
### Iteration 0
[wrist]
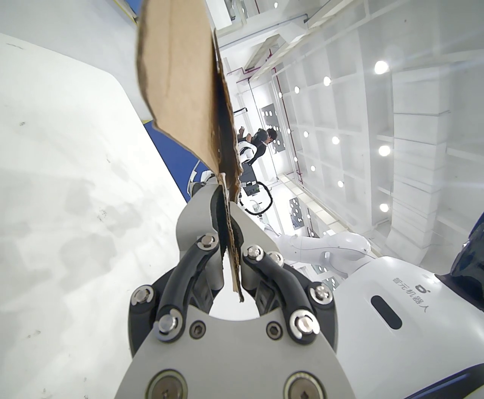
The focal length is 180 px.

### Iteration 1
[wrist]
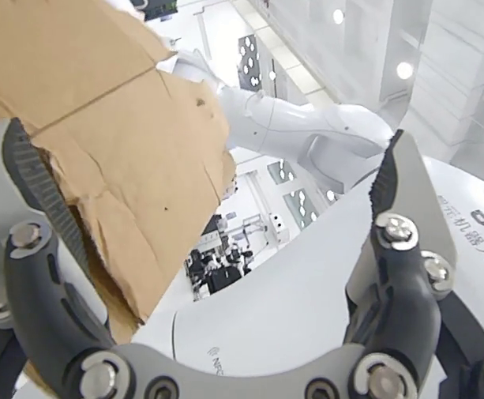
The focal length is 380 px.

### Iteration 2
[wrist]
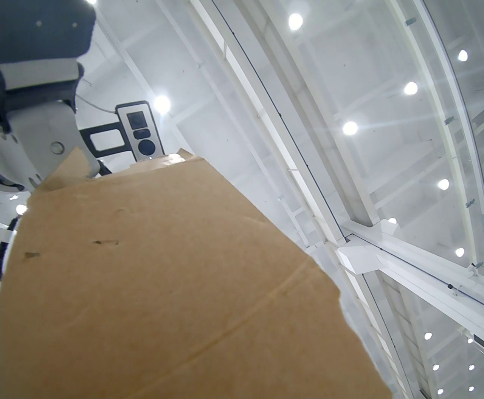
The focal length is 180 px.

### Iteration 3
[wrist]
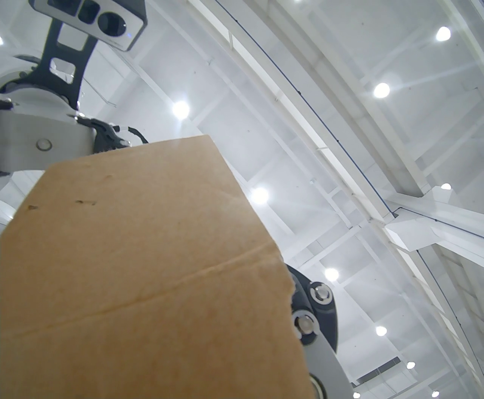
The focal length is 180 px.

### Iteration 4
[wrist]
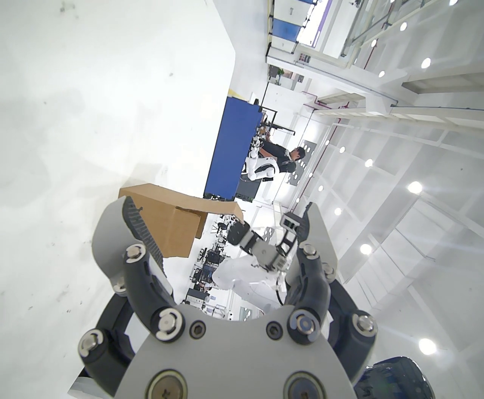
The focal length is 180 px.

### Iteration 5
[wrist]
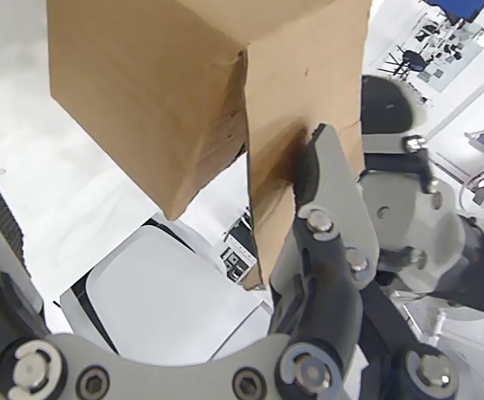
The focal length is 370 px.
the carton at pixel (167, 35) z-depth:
88 millimetres
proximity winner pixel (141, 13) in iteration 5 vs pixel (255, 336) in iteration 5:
pixel (141, 13) in iteration 5
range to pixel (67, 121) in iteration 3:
108 millimetres
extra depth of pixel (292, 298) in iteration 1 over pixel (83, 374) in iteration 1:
358 millimetres
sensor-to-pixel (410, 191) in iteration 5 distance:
245 millimetres
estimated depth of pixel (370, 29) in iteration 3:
3179 millimetres
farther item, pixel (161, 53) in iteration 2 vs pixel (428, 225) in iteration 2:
pixel (161, 53) in iteration 2
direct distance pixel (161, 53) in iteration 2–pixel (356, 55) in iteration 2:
4909 millimetres
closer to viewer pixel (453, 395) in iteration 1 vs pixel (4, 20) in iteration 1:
pixel (453, 395) in iteration 1
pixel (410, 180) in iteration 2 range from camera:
3944 millimetres
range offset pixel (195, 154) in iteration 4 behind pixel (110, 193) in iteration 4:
293 millimetres
